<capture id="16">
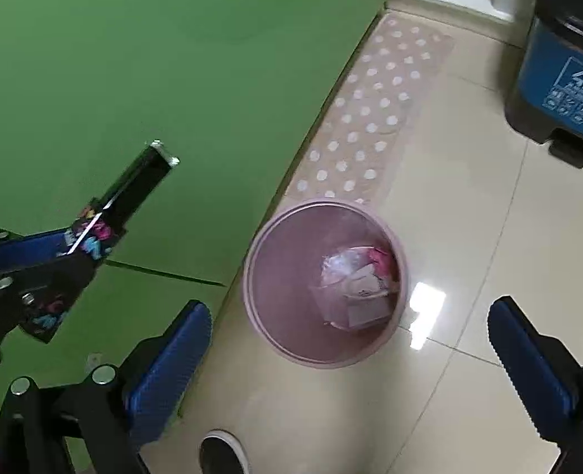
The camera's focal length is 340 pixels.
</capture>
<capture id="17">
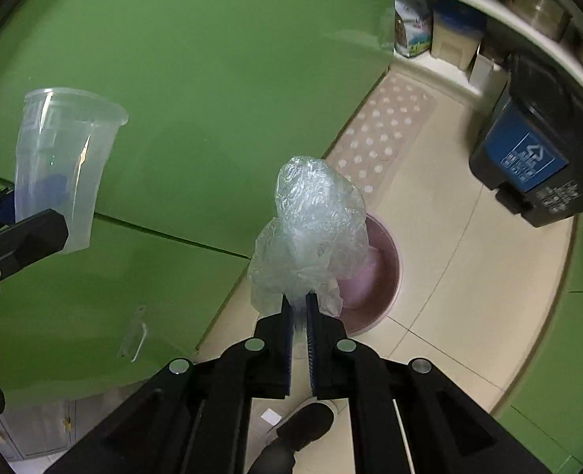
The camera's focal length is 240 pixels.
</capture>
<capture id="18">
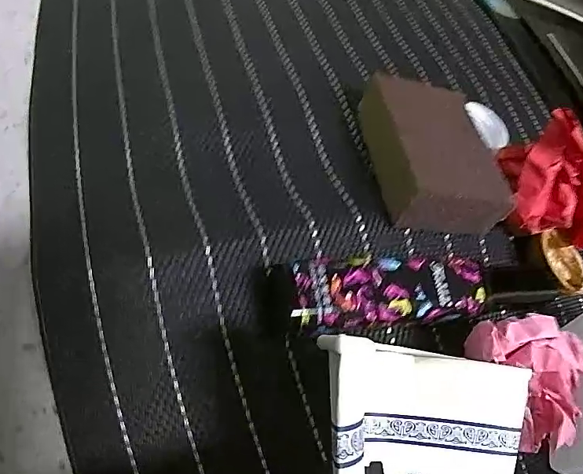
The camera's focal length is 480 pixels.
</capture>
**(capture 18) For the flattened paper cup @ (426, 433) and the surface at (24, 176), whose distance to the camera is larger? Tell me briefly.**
The surface at (24, 176).

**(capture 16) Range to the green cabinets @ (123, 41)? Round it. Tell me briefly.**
About 0.27 m from the camera.

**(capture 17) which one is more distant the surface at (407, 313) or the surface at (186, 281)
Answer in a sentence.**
The surface at (407, 313) is more distant.

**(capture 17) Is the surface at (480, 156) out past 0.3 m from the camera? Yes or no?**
yes

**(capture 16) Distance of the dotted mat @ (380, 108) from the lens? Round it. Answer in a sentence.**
That's 0.75 m.

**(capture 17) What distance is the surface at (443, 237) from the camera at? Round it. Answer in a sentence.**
That's 0.59 m.

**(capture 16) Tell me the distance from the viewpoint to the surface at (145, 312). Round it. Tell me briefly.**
Looks like 0.48 m.

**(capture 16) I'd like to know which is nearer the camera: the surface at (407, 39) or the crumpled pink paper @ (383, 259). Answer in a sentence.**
The crumpled pink paper @ (383, 259) is closer.

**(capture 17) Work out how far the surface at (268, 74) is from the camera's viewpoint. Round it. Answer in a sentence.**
That's 0.31 m.

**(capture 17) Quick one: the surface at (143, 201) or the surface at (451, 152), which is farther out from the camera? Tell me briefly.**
The surface at (451, 152).

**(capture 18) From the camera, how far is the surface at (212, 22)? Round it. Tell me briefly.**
0.23 m.

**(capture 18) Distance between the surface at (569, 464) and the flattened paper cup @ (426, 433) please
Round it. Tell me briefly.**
Roughly 0.08 m in a straight line.

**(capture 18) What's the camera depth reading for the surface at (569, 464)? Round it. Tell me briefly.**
Roughly 0.15 m from the viewpoint.

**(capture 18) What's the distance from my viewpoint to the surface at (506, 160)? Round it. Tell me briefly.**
Around 0.21 m.

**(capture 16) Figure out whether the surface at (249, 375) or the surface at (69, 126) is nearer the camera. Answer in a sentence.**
Pretty sure it's the surface at (69, 126).

